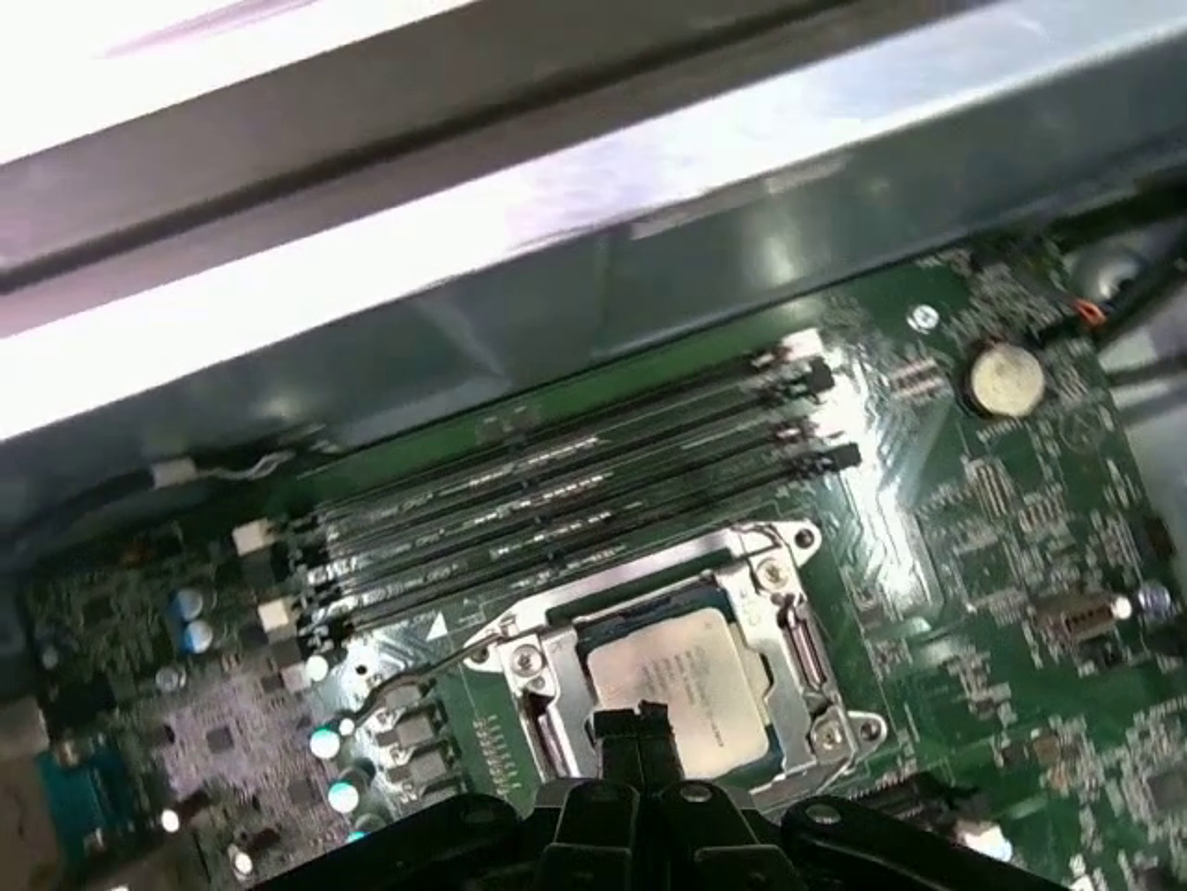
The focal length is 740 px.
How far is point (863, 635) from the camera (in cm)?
20.2
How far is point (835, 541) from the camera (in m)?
0.20
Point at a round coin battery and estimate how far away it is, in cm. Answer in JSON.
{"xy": [1006, 381], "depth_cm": 19.8}
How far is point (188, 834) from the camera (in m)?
0.20
